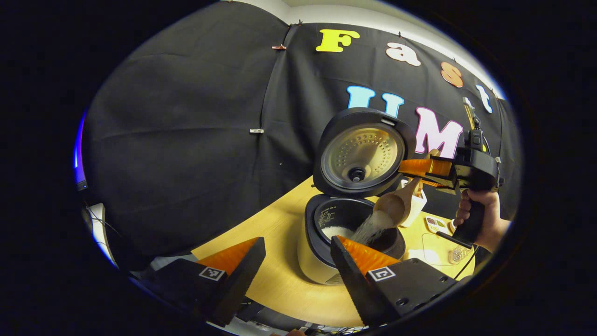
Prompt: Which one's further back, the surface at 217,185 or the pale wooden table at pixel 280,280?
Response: The surface at 217,185

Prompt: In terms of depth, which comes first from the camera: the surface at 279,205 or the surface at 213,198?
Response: The surface at 279,205

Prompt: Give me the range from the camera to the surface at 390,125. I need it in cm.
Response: 24.7 cm

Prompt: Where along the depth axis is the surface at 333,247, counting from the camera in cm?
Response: 12.7 cm

